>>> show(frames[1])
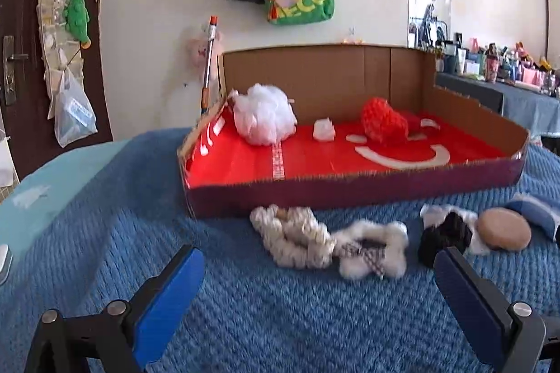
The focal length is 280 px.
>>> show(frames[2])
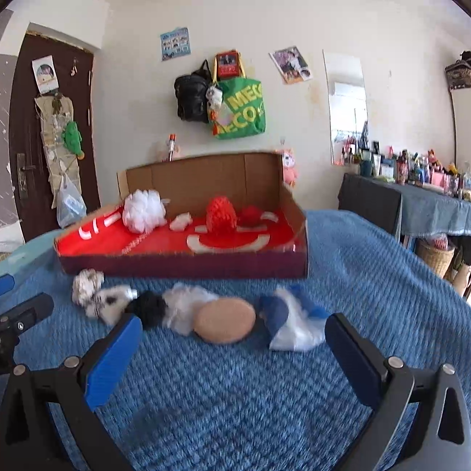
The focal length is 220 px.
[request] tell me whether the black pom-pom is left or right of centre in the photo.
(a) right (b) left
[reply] b
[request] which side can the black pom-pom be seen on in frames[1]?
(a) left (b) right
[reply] b
